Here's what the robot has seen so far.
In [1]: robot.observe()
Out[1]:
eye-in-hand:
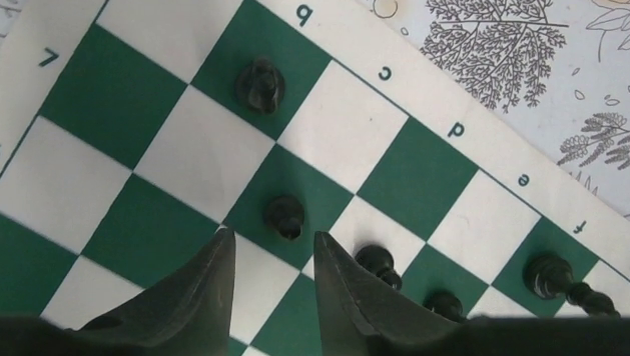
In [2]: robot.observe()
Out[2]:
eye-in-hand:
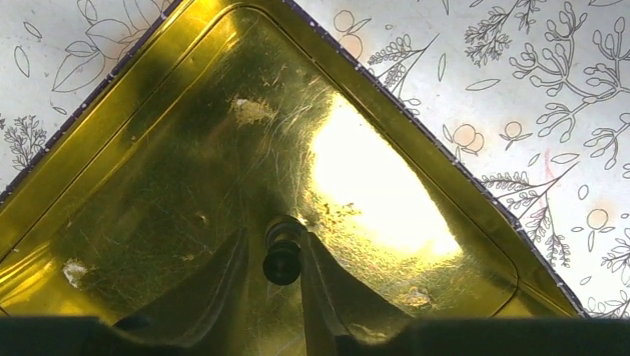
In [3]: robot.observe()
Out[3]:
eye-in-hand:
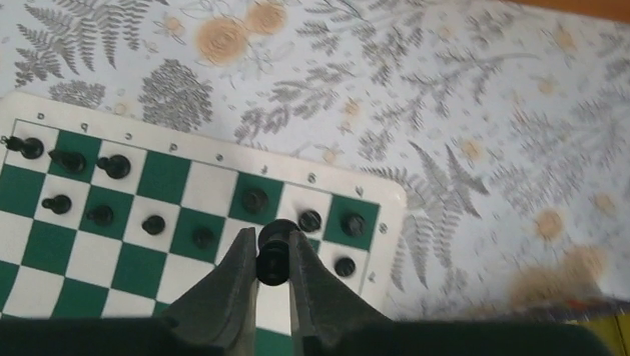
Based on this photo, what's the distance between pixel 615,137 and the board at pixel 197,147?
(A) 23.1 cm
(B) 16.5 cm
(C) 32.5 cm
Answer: C
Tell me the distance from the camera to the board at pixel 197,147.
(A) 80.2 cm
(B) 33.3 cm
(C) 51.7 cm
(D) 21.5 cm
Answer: B
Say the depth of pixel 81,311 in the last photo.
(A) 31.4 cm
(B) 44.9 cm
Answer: A
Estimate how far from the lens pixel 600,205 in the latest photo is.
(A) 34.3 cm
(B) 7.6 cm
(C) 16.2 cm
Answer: A
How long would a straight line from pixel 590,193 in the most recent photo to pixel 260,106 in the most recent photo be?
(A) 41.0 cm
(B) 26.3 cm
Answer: B
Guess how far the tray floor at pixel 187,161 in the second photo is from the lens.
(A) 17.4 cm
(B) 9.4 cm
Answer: A
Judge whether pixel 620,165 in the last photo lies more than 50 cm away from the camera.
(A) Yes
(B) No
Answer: B
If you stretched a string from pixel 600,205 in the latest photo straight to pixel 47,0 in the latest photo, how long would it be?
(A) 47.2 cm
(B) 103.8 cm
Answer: A
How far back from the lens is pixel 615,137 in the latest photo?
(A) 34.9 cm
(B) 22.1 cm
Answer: A
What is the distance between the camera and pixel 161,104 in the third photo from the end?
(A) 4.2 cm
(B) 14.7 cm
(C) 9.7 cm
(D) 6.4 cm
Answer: B
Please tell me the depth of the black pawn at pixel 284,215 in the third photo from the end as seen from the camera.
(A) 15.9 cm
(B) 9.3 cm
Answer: A
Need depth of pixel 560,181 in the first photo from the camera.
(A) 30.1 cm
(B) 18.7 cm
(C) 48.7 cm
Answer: B
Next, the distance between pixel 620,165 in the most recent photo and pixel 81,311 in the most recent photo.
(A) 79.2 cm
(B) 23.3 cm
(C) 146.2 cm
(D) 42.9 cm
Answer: D
